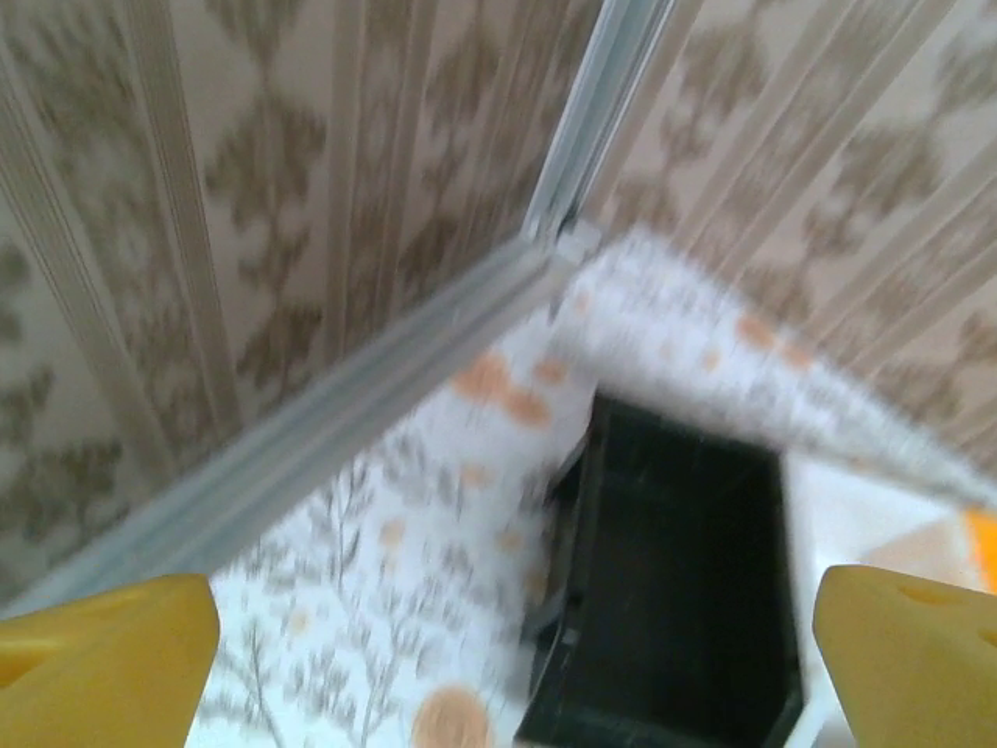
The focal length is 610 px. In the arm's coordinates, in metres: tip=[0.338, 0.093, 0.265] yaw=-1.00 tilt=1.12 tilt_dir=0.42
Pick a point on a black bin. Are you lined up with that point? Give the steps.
Black bin: at (670, 577)
Where the gripper would land, going straight down: below the image
Error right in the image ≈ 0.176 m
Error up in the image ≈ 0.098 m
Image right, in the arm's axes = (cos(yaw), sin(yaw)) = (cos(-1.00), sin(-1.00)) = (0.540, -0.841)
Image up, in the arm's axes = (-sin(yaw), cos(yaw)) = (0.841, 0.540)
Move = error right × image right + error up × image up = 0.176 × (0.540, -0.841) + 0.098 × (0.841, 0.540) = (0.177, -0.095) m
Goal = tip + move = (0.338, 0.093) + (0.177, -0.095) = (0.515, -0.002) m
Length of the move = √(0.177² + (-0.095)²) = 0.201 m
Lined up (within 0.02 m)? 0.201 ≥ 0.02, so no
